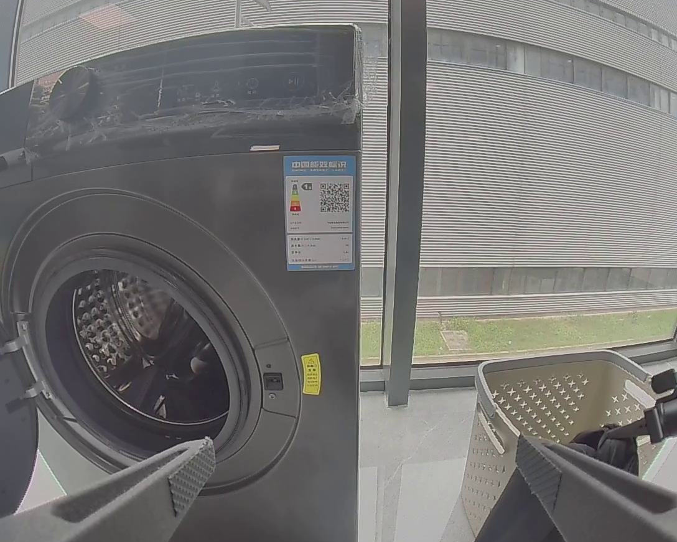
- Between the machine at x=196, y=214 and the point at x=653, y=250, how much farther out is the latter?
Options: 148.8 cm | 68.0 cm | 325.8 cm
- 68.0 cm
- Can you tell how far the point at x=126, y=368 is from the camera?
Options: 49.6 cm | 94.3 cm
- 49.6 cm
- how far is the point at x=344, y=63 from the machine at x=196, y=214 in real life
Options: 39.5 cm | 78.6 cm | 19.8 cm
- 19.8 cm
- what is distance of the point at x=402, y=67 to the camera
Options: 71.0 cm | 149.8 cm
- 71.0 cm
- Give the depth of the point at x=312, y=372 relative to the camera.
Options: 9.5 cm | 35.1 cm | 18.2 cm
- 35.1 cm
